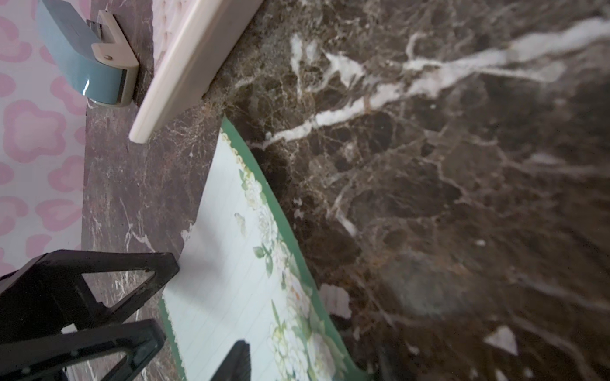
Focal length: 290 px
[INFO] lens-to-spot at [126, 128] distance (inches): 11.9
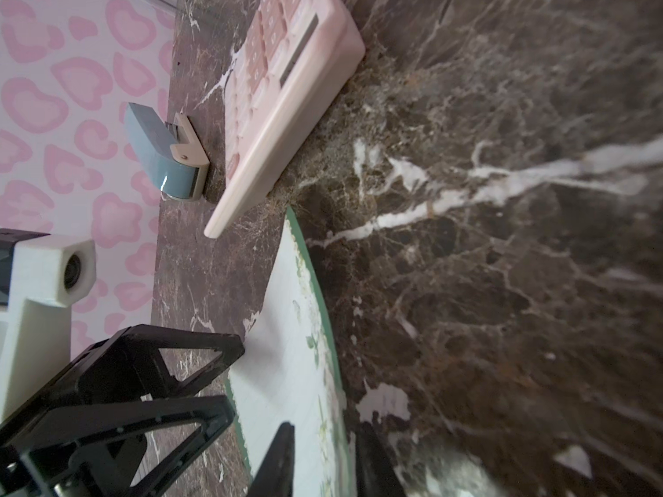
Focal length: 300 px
[INFO] lens-to-spot at [212, 365] distance (inches): 8.4
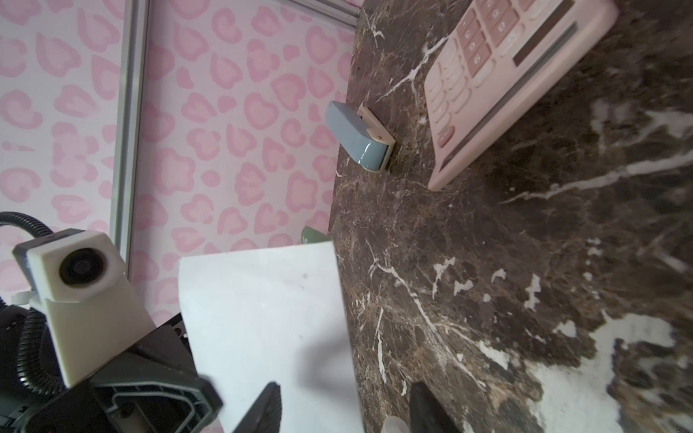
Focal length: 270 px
[INFO] lens-to-spot at [474, 360] distance (inches): 7.6
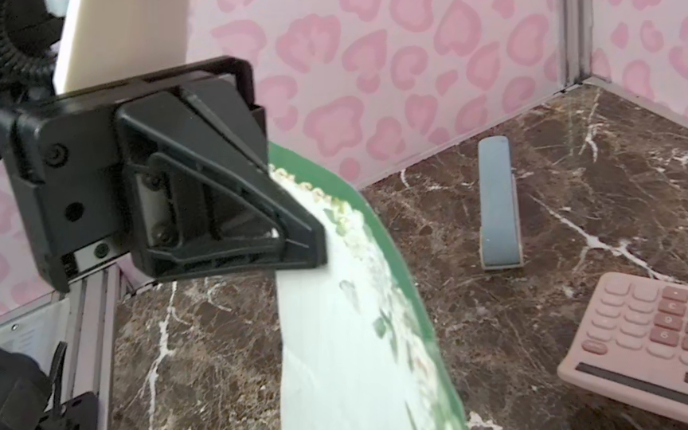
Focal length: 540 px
[INFO] lens-to-spot at [388, 270] distance (inches): 5.2
